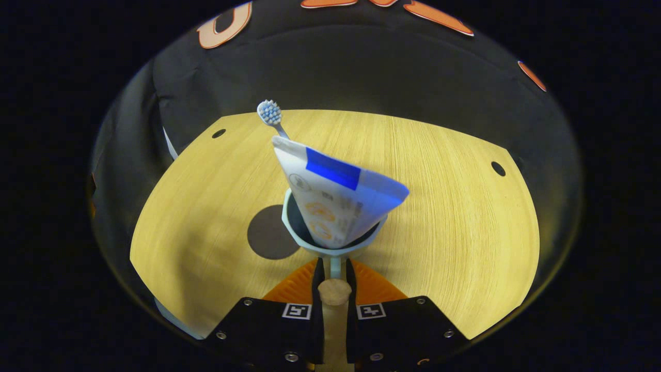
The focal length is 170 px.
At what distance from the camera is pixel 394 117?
1.198 feet

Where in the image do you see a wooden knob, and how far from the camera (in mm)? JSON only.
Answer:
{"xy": [334, 291], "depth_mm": 89}

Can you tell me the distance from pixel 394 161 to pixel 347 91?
0.737 ft

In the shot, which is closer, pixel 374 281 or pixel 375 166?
pixel 374 281

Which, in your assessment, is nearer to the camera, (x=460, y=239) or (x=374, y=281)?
(x=374, y=281)

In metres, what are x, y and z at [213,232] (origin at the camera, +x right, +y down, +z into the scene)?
(-0.195, 0.077, 0.216)

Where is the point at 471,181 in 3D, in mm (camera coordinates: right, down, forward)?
(268, -20, 235)

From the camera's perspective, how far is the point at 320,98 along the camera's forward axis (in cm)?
36.6

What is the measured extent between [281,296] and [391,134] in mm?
361

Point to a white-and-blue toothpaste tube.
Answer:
(337, 199)

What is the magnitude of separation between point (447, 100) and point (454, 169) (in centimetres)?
18.6

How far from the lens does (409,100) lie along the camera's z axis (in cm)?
29.9

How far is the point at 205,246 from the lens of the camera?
200 mm

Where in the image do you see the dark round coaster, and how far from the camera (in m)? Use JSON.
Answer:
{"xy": [266, 239], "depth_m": 0.208}

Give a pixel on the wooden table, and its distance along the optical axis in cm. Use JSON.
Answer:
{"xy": [439, 206], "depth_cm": 21.3}

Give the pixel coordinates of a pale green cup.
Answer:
(310, 243)

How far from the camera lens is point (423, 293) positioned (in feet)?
0.461

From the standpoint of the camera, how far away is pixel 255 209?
0.240 m

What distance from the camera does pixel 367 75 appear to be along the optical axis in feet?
0.881

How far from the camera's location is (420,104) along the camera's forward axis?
0.297m

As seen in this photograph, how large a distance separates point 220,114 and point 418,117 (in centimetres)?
63.6

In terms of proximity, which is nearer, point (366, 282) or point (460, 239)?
point (366, 282)

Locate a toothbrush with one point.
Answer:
(269,112)
